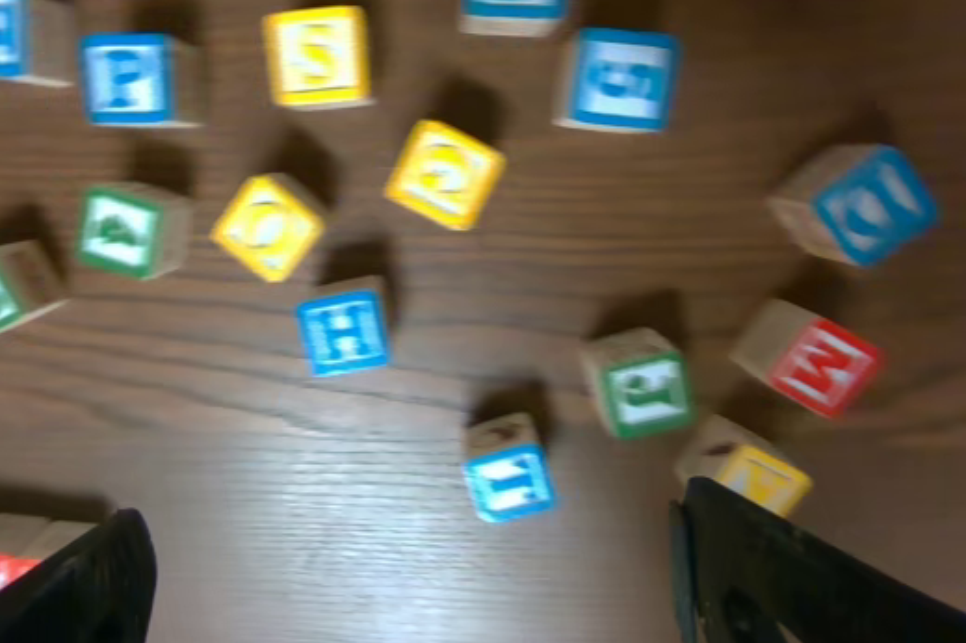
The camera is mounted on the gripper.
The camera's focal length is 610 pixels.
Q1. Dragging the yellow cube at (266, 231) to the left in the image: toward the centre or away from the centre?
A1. Away from the centre

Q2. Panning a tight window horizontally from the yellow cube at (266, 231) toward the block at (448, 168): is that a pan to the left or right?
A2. Right

